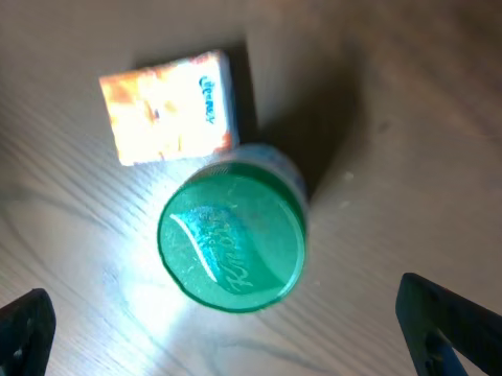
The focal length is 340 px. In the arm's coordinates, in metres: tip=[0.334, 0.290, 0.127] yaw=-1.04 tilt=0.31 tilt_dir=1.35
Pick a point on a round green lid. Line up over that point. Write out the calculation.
Round green lid: pixel (232, 220)
Spot straight below the gripper: (245, 243)
Error right in the image ≈ -0.006 m
Error up in the image ≈ 0.010 m
Image right, in the arm's axes = (cos(yaw), sin(yaw)) = (cos(-1.04), sin(-1.04)) = (0.506, -0.862)
Image up, in the arm's axes = (-sin(yaw), cos(yaw)) = (0.862, 0.506)
Move = error right × image right + error up × image up = -0.006 × (0.506, -0.862) + 0.010 × (0.862, 0.506) = (0.006, 0.010) m
Goal = tip + move = (0.334, 0.290) + (0.006, 0.010) = (0.340, 0.300) m
Length of the move = √(0.006² + 0.010²) = 0.012 m
Lined up already (within 0.02 m)? 0.012 < 0.02, so yes
